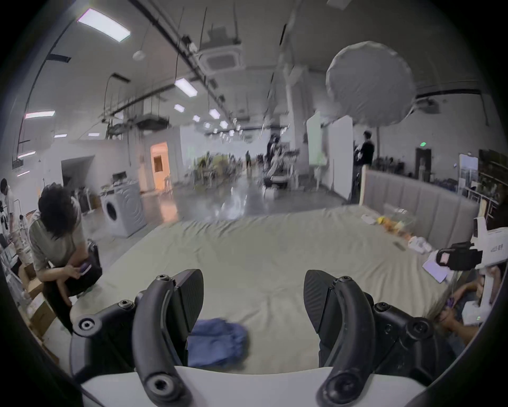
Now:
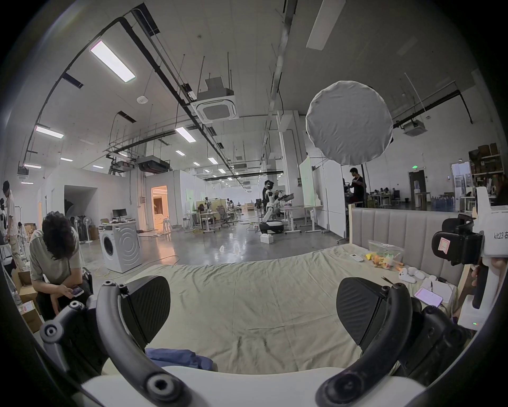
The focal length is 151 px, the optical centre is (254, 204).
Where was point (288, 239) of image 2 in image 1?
[292, 195]
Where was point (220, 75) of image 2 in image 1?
[224, 25]
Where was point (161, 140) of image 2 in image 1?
[159, 96]
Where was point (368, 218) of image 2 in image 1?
[382, 183]
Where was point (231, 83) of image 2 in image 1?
[237, 32]
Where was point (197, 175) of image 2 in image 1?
[198, 130]
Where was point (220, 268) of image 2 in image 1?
[232, 222]
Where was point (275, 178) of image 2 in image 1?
[279, 133]
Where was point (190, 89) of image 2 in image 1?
[191, 41]
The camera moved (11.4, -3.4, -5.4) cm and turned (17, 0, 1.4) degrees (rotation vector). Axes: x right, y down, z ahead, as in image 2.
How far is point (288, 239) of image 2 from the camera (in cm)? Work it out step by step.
In image 1: (292, 195)
Lens distortion: small
Corrected for the turn = (292, 195) rotated by (-17, 0, -1.4) degrees = (293, 240)
Shift in x = 293 - 288 = 5 px, too small to triangulate
Depth by eye ≈ 357.6 cm
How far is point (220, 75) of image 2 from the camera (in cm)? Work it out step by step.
In image 1: (224, 25)
Lens distortion: too large to triangulate
Depth by eye ≈ 376.2 cm
